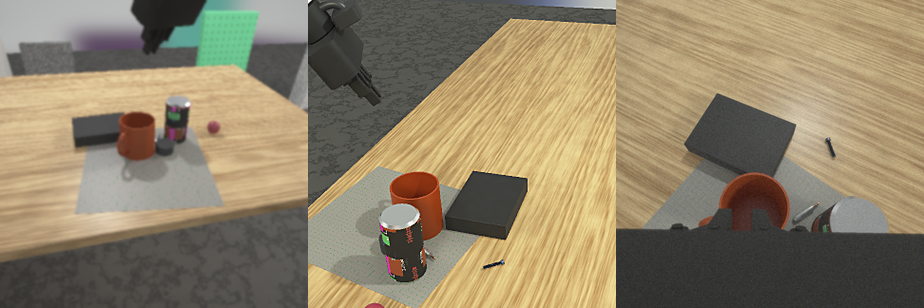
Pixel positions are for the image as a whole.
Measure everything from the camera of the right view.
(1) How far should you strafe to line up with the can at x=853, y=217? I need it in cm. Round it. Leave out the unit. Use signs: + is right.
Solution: +12
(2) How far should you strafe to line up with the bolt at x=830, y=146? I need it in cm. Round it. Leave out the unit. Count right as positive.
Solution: +15
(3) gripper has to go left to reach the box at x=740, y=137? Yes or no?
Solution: yes
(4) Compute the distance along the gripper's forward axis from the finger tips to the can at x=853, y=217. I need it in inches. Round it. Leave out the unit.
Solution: 5
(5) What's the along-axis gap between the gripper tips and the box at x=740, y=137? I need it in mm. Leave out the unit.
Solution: 289
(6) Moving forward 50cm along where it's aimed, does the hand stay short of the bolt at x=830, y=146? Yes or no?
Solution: no
